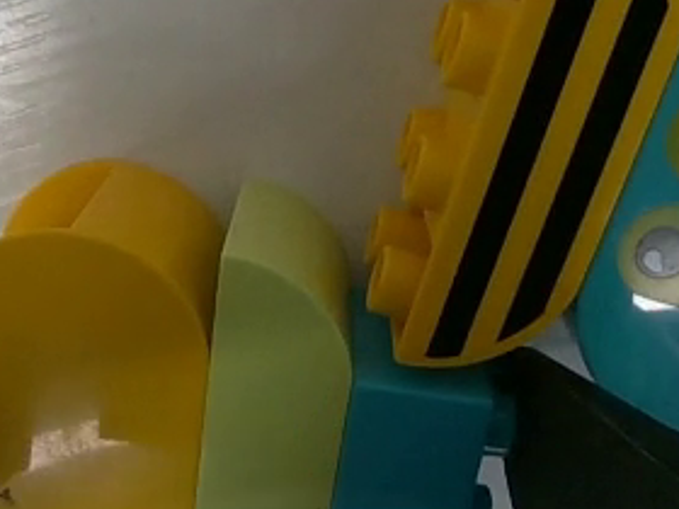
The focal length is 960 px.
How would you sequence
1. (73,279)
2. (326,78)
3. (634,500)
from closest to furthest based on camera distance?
(634,500) < (73,279) < (326,78)

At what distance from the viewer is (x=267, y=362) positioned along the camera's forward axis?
124mm

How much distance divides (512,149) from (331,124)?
0.128 ft

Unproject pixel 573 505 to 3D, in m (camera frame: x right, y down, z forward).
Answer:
(0.028, 0.030, 0.116)

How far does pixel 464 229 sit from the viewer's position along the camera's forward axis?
0.389 ft

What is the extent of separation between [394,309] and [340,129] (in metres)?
0.034

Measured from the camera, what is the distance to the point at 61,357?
0.123m

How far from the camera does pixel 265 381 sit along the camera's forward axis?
4.92 inches

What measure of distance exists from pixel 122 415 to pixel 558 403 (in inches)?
2.24

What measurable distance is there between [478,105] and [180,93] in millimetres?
49

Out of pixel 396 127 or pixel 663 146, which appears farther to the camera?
pixel 396 127

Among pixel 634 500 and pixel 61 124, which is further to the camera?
pixel 61 124

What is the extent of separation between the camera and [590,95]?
0.112 meters

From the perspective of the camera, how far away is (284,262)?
0.124 metres

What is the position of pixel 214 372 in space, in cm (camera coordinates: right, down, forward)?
(-1.7, 1.5, 12.4)

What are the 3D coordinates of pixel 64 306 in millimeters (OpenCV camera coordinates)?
(-36, 7, 121)

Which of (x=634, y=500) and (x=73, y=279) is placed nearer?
(x=634, y=500)

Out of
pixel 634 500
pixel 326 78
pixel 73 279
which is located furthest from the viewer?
pixel 326 78

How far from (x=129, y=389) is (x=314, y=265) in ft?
0.098

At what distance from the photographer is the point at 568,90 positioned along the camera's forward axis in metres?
0.112

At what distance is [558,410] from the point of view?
123 millimetres

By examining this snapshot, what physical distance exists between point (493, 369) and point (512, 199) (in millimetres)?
30

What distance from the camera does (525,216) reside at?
11.8cm
